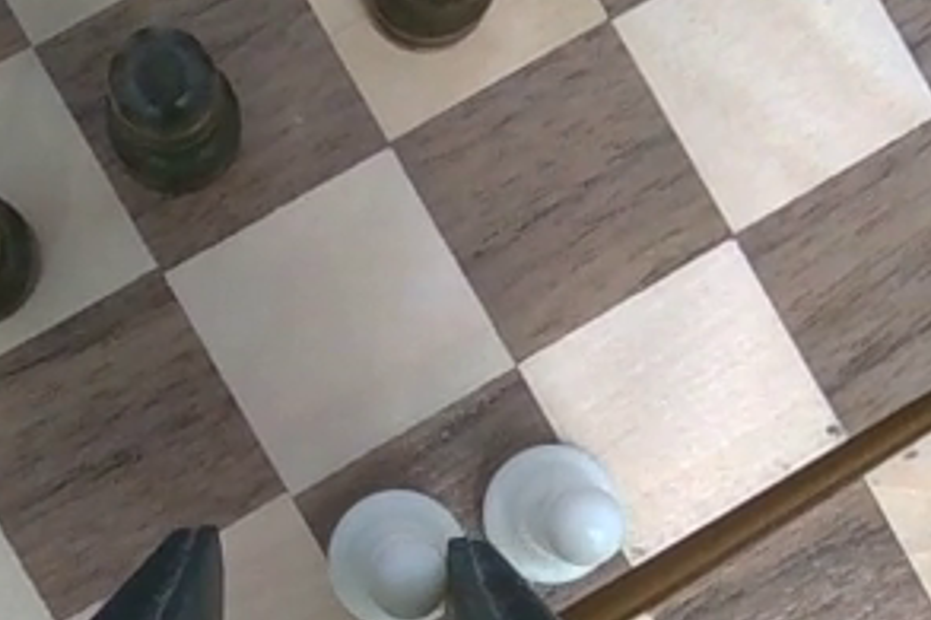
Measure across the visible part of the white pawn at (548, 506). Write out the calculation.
Physical span ≈ 1.5 cm
Edges: (522, 453), (581, 572)
Apparent span = √((581 - 522)² + (572 - 453)²) = 133 px
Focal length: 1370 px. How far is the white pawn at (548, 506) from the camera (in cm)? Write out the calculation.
Distance = focal length · physical span / apparent span = 1370 · 1.5 / 133 = 15.5 cm
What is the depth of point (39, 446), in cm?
15.7
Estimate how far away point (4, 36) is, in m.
0.157
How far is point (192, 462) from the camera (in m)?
0.159
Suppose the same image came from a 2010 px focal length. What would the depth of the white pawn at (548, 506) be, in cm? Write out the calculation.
Distance = focal length · physical span / apparent span = 2010 · 1.5 / 133 = 22.7 cm
